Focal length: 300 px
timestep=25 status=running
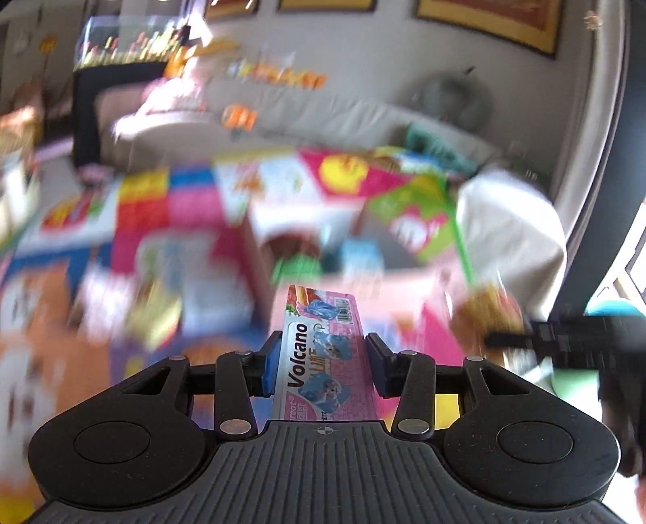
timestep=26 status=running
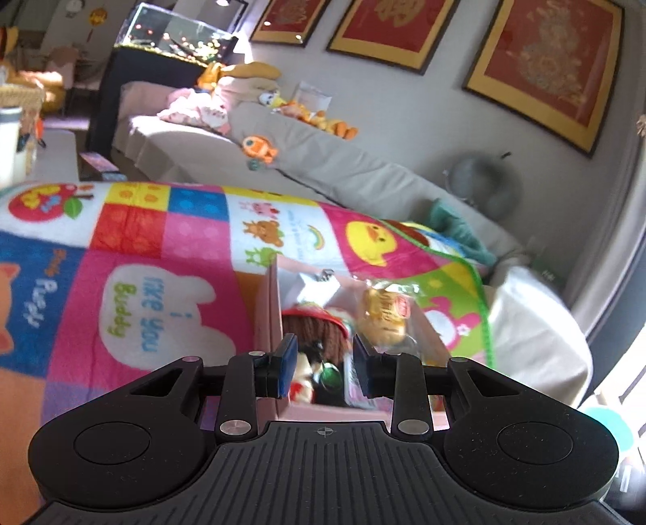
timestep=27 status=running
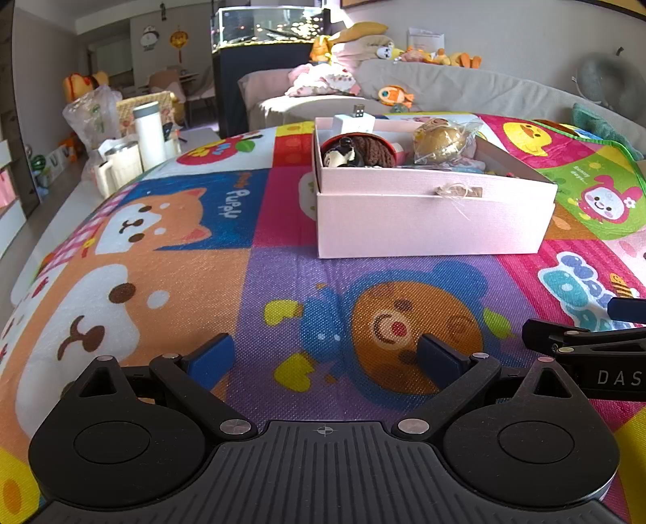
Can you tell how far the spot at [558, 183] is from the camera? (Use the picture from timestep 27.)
357 millimetres, roughly.

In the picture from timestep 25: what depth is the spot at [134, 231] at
About 399 millimetres from the camera.

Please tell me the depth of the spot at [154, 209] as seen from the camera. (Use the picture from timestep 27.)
Its depth is about 287 millimetres.

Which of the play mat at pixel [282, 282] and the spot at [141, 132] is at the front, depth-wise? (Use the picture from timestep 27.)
The play mat at pixel [282, 282] is the nearer one.

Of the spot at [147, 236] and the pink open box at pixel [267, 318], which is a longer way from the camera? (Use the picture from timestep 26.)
Farther: the spot at [147, 236]

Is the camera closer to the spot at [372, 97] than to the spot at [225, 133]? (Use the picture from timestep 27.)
yes

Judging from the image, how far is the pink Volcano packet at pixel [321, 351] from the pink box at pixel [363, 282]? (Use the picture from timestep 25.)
Somewhere around 186 millimetres.

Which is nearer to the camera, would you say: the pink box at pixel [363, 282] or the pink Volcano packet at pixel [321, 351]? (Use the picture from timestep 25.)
The pink Volcano packet is the nearer one.

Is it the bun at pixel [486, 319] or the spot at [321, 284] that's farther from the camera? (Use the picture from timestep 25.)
The spot at [321, 284] is farther.

